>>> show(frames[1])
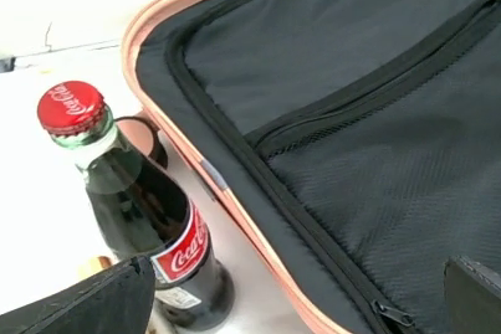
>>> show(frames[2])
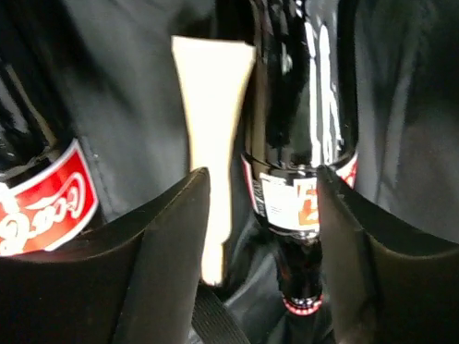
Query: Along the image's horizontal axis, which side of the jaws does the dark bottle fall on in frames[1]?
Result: left
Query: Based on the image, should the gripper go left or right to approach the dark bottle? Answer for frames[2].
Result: right
